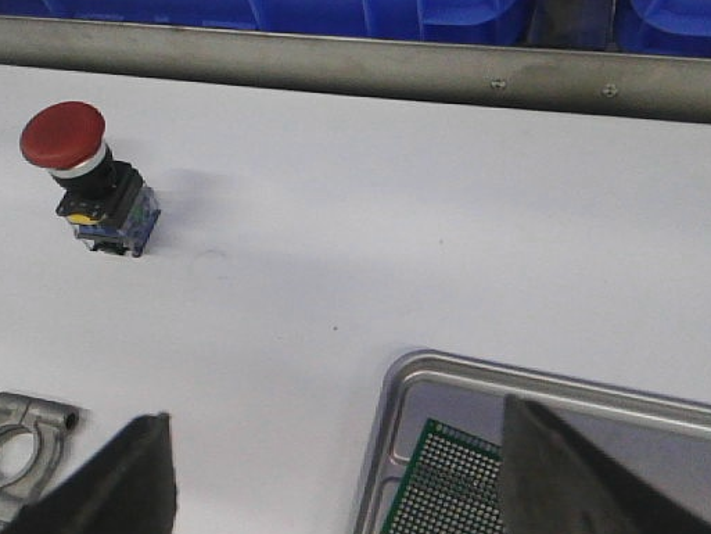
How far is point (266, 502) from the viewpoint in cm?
27.3

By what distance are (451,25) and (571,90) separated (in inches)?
2.86

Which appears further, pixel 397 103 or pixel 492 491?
pixel 397 103

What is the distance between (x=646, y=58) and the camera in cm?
34.4

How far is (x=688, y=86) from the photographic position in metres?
0.35

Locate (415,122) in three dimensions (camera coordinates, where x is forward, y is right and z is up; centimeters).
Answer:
(38.2, 3.3, 8.0)

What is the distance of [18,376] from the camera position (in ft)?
1.04

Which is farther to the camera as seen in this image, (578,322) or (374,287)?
(374,287)

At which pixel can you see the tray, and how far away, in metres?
(549, 386), 0.281 metres

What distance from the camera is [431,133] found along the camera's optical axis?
0.38 m

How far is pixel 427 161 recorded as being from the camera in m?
0.36

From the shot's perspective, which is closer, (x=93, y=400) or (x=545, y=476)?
(x=545, y=476)

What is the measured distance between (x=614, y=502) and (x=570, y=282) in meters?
0.24

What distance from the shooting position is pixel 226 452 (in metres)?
0.29

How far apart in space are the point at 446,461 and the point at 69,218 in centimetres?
20.6

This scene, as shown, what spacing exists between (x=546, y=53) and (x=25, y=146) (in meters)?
0.25

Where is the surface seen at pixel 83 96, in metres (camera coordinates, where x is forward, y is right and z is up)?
(0.425, -0.171, 0.107)

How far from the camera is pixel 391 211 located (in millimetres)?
349
